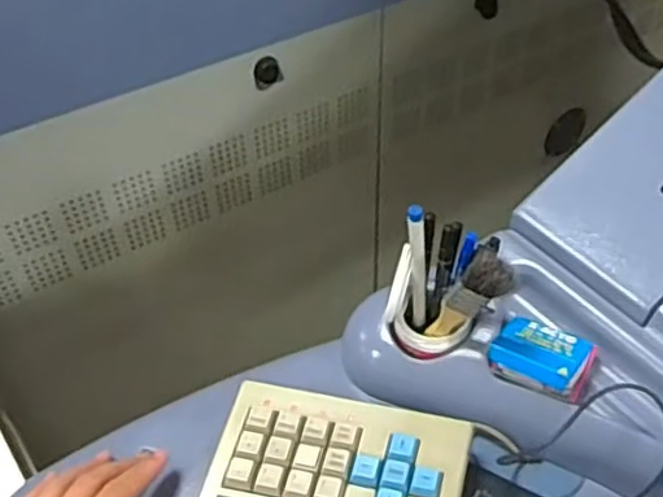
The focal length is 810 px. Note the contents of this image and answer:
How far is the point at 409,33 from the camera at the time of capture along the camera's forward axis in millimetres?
1054

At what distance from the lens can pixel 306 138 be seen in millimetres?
1064

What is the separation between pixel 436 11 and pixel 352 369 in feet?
2.035

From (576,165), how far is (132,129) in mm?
526

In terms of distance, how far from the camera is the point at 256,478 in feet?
1.635

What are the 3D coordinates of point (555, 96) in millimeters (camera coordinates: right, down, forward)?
(356, -239, 1274)

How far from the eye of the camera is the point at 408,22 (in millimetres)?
1040

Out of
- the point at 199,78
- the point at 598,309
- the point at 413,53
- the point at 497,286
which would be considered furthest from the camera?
the point at 413,53

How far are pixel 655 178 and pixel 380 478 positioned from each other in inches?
11.26

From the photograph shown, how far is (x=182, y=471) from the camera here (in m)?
0.541

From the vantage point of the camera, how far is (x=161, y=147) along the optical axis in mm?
951

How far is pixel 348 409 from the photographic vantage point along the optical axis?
1.724 ft

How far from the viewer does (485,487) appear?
517mm

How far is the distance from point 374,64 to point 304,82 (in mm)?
110

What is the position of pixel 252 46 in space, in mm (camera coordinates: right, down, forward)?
(-83, -215, 896)

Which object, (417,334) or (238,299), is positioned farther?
(238,299)

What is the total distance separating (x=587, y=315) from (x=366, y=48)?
586 mm

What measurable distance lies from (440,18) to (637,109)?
51.8 cm

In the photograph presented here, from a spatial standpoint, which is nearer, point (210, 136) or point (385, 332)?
point (385, 332)

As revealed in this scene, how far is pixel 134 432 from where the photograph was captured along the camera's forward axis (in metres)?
0.567

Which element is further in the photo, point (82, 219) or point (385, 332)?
point (82, 219)

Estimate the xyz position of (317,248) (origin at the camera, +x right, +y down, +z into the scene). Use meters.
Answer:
(-0.019, 0.001, 1.166)

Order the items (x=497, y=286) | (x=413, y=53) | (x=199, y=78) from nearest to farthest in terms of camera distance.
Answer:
(x=497, y=286) < (x=199, y=78) < (x=413, y=53)
